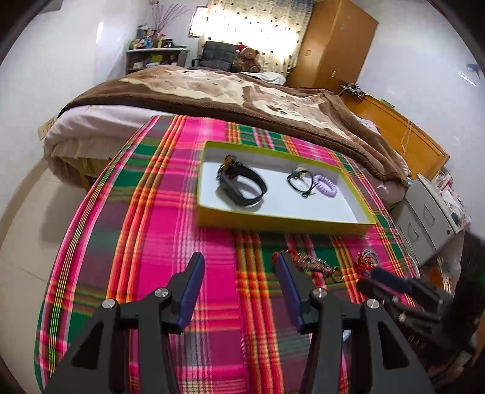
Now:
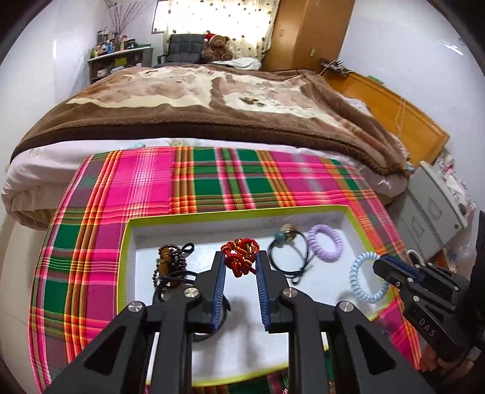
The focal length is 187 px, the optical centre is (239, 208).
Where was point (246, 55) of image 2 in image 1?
[273, 70]
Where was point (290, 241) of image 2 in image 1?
[301, 178]
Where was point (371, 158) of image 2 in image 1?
[371, 162]
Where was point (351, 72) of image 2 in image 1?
[367, 95]
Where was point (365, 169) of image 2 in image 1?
[365, 171]
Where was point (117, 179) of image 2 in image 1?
[185, 129]
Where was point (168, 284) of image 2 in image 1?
[227, 176]
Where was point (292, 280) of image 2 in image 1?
[302, 196]
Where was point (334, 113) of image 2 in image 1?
[346, 129]
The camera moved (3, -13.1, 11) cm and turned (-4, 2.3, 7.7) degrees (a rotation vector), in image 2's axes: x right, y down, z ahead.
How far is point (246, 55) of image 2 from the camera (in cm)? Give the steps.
Match in image 1: (273, 70)
Lens distortion: too large to triangulate
Depth ≈ 179.8 cm
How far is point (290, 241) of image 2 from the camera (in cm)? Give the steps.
Match in image 1: (301, 178)
Lens distortion: small
With the camera's turn undone = (301, 178) rotated by (4, -2.3, -7.7) degrees = (288, 157)
Disparity in y = 157 − 241 = -84 px
Pixels from centre = 157 − 208 = -51 px
Depth = (focal length × move down − pixels from centre × move ahead) / disparity = (187 × (-13.1) − (-51) × 11) / (-84) = (-2449.7 − (-561)) / (-84) = -1888.7 / (-84) = 22.5 cm
